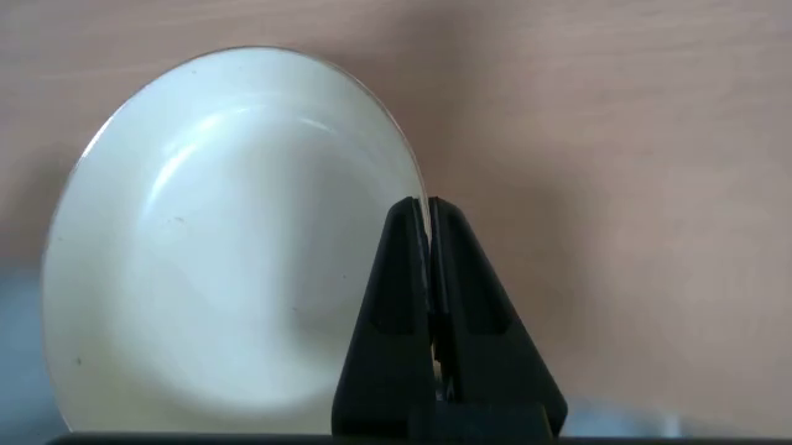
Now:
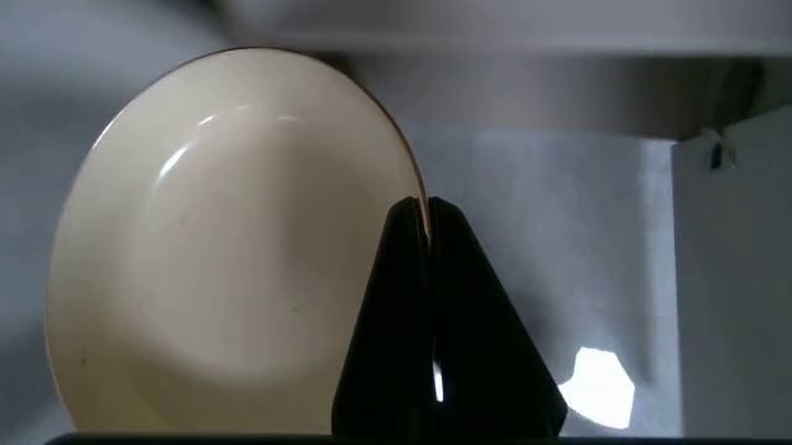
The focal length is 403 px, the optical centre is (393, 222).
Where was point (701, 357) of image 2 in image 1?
out of view
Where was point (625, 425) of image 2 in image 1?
out of view
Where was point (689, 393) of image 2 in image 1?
out of view
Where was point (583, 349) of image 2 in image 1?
out of view
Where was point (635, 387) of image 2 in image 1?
out of view
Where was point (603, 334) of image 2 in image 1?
out of view
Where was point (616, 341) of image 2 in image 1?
out of view
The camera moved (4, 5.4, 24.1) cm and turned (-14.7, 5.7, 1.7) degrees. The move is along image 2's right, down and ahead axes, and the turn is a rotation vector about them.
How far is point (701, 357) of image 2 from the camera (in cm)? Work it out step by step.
In image 1: out of view, so can't triangulate
Estimated depth: about 46.8 cm
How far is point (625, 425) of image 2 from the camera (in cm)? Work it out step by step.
In image 1: out of view, so can't triangulate
Estimated depth: about 61.4 cm
